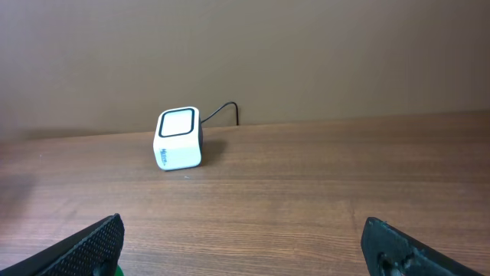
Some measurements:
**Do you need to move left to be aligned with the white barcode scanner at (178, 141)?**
Yep

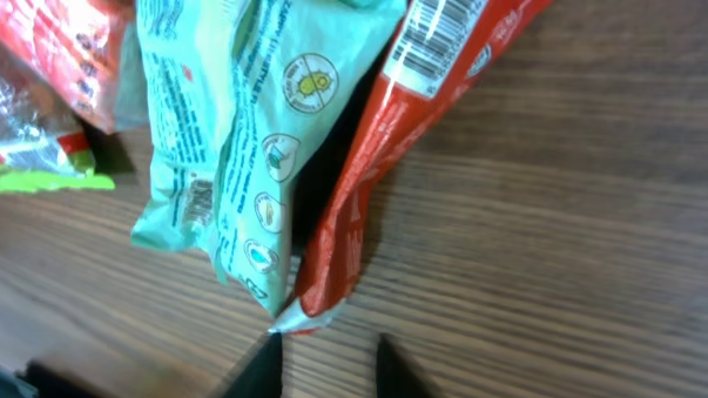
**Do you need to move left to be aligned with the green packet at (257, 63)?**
Yep

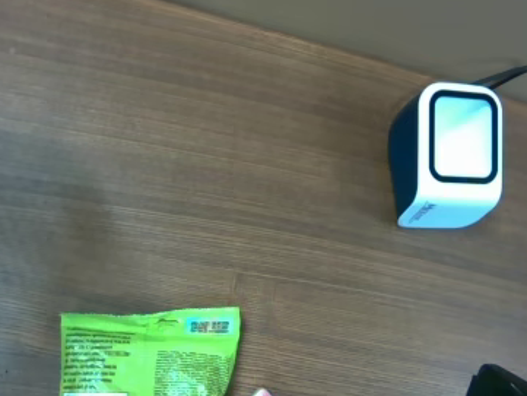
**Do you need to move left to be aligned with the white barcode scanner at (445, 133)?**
Nope

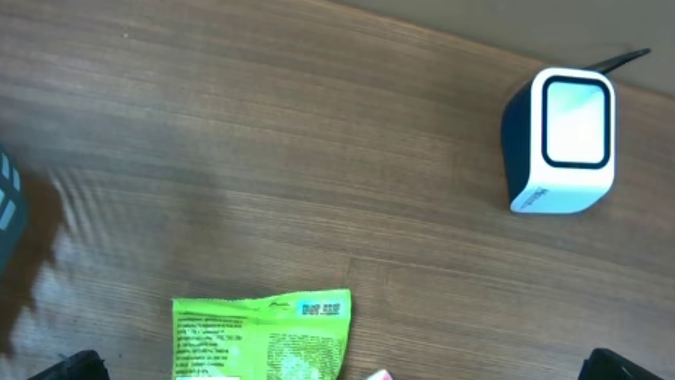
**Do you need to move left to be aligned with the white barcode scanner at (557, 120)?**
Nope

